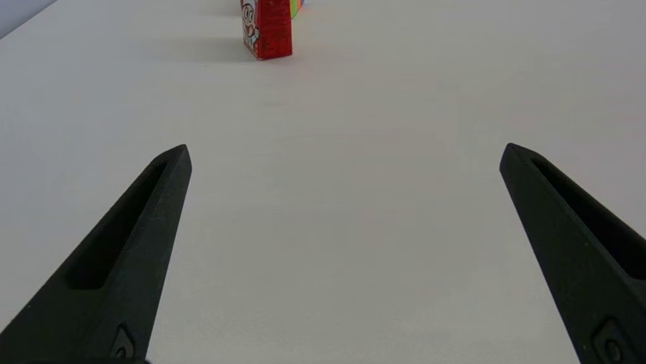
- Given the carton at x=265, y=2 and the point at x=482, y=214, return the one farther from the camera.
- the carton at x=265, y=2
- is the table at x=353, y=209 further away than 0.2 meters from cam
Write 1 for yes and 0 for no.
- 1
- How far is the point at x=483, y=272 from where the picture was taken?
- about 0.209 meters
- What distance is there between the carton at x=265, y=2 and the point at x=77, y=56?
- about 0.183 meters
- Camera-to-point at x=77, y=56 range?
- about 0.370 meters
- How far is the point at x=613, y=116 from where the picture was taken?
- about 0.324 meters
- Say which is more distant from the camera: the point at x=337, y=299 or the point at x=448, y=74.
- the point at x=448, y=74
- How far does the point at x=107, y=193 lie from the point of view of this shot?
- about 0.242 meters
